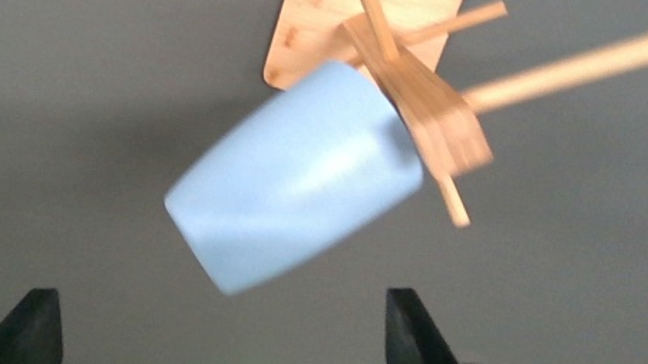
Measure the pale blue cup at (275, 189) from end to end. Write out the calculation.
Physical size ≈ 10.8 cm
Endpoints: (191, 246), (395, 110)
Size in the image = √((395 − 191)² + (246 − 110)²) = 245 px
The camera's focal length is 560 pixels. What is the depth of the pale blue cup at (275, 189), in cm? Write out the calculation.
Distance from the camera = focal length × physical size / size in the image = 560 × 10.8 / 245 = 24.7 cm
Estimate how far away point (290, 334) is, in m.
0.64
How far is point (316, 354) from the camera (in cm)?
64.9
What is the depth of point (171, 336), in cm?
65.5
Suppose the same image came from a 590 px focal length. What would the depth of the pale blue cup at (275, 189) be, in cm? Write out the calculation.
Distance from the camera = focal length × physical size / size in the image = 590 × 10.8 / 245 = 26.0 cm
